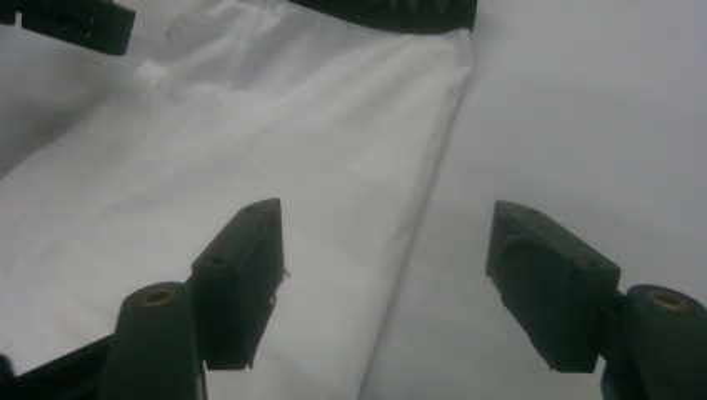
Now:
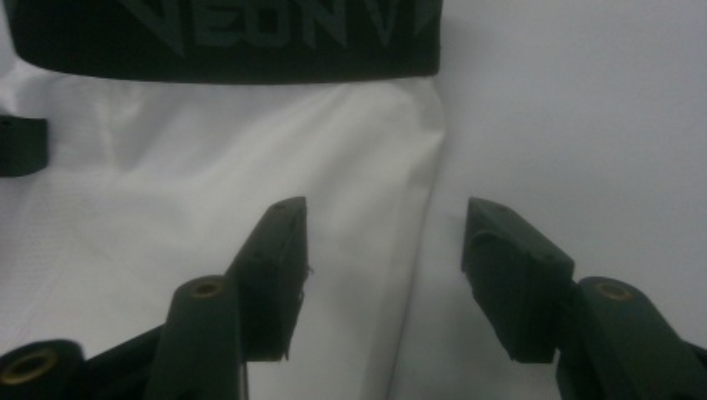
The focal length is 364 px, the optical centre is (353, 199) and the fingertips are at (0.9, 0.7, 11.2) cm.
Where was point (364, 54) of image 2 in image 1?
[426, 13]
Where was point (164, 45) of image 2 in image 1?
out of view
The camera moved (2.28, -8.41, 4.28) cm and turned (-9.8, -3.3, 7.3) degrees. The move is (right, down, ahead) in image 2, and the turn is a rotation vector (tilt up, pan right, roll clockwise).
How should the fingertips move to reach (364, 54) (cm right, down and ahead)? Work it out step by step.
In image 1: (426, 13)
Lens distortion: small
Corrected for the turn = (426, 13) rotated by (9.8, 3.3, -7.3) degrees = (426, -88)
Parallax in y = -88 - 54 = -142 px
Pixels from centre = -88 - 199 = -287 px
Depth = (focal length * move down - pixels from centre * move ahead) / parallax = (364 * (-8.41) - (-287) * 4.28) / (-142) = (-3061.24 - (-1228.36)) / (-142) = -1832.88 / (-142) = 12.9 cm
Right of the camera = (x - centre x) * depth / focal length = (364 - 353) * 12.9 / 364 = 0.4 cm
Down from the camera = (y - centre y) * depth / focal length = (54 - 199) * 12.9 / 364 = -5.1 cm
From the fingertips = (right, down, depth) - fingertips = (0.4, -5.1, 12.9) - (0.9, 0.7, 11.2) = (-0.5, -5.8, 1.7) cm
Between the fingers? no
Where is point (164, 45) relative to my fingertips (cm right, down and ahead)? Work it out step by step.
In image 1: out of view, so can't triangulate
Estimated depth ≈ 12.3 cm
Right of the camera = (x - centre x) * depth / focal length = (164 - 353) * 12.3 / 364 = -6.4 cm
Down from the camera = (y - centre y) * depth / focal length = (45 - 199) * 12.3 / 364 = -5.2 cm
From the fingertips = (right, down, depth) - fingertips = (-6.4, -5.2, 12.3) - (0.9, 0.7, 11.2) = (-7.3, -5.9, 1.1) cm
Between the fingers? no
